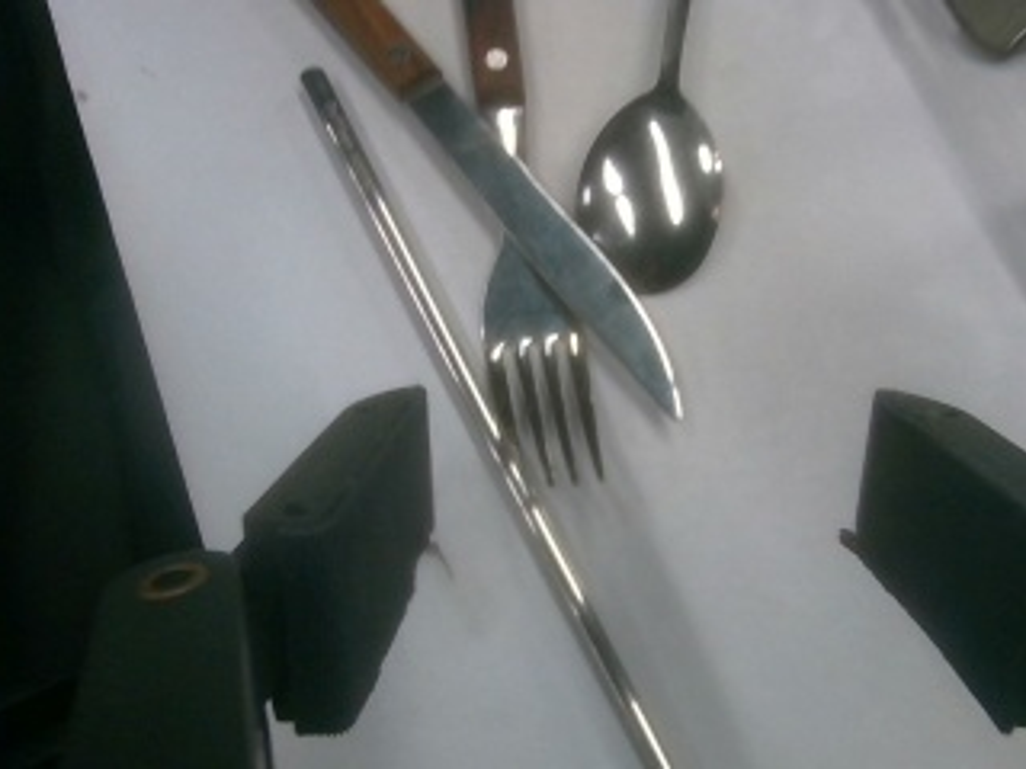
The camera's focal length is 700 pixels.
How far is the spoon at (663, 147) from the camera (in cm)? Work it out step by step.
Physical size ≈ 3.1 cm
Opposite edges: (599, 133), (718, 159)
Size in pixels = sqrt((718 - 599)^2 + (159 - 133)^2) = 122 px
Distance from the camera = focal length * physical size / size in pixels = 700 * 3.1 / 122 = 17.8 cm
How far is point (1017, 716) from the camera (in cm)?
7.0
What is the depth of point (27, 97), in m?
0.230
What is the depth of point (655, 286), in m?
0.178
